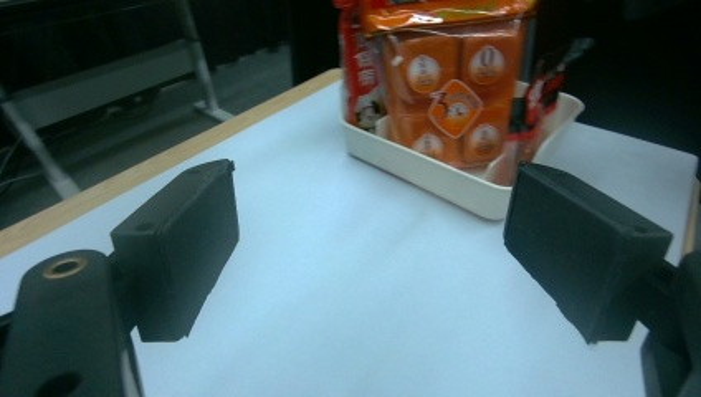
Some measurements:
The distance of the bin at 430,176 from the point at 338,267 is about 0.137 metres.
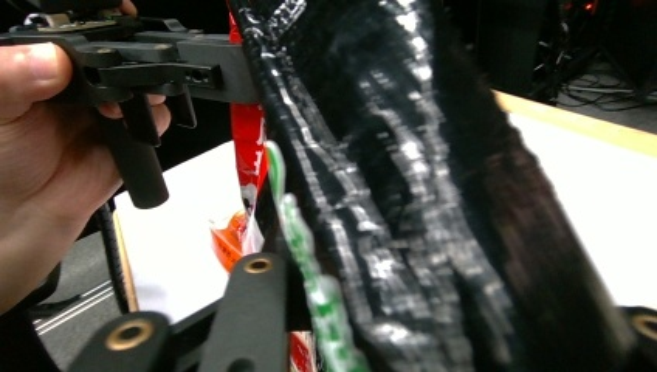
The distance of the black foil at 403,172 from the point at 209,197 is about 0.416 metres.
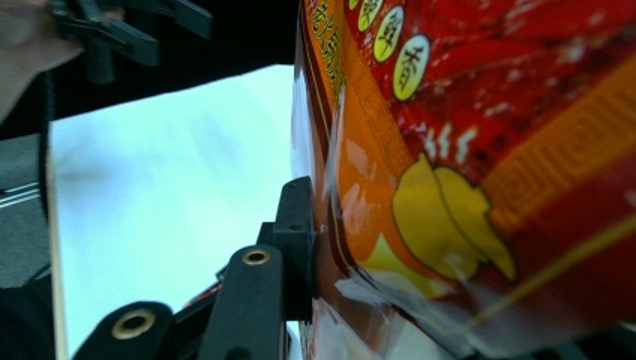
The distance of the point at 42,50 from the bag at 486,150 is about 0.423 metres.
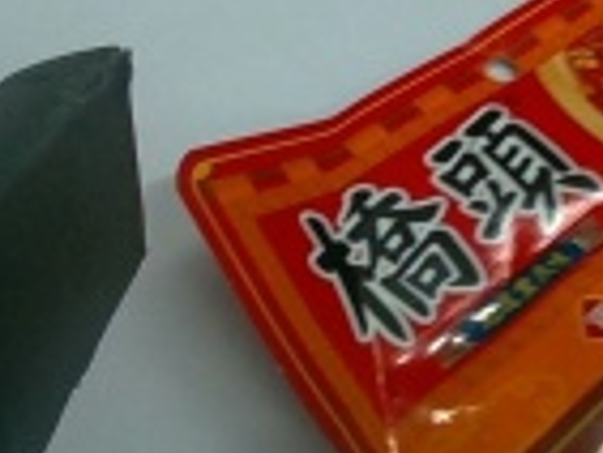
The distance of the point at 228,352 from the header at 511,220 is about 0.063 metres.
